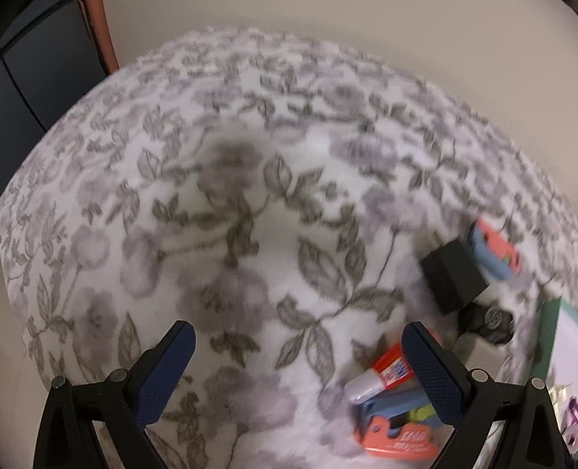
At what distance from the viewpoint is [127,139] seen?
0.830 ft

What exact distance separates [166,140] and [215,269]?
0.572 feet

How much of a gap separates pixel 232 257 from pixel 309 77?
0.938 ft

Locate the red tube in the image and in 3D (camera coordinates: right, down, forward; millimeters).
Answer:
[392, 370], at (68, 89, 134)

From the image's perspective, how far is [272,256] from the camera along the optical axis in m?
0.187

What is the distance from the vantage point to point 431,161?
0.237 metres

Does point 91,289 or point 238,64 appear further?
point 238,64

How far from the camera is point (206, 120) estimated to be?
25.8 centimetres

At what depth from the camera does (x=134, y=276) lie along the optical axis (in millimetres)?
177

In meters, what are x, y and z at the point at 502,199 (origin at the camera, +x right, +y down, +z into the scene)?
(0.268, -0.051, 0.221)

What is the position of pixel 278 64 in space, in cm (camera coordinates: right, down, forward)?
(-2.0, -27.5, 32.7)

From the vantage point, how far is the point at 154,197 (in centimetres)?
21.1

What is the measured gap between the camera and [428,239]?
0.196m

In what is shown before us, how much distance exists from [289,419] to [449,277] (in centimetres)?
15.5

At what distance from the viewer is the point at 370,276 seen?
18.1 centimetres

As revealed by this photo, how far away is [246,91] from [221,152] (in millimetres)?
124

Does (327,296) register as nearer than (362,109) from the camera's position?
Yes

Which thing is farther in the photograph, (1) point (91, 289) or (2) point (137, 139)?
(2) point (137, 139)
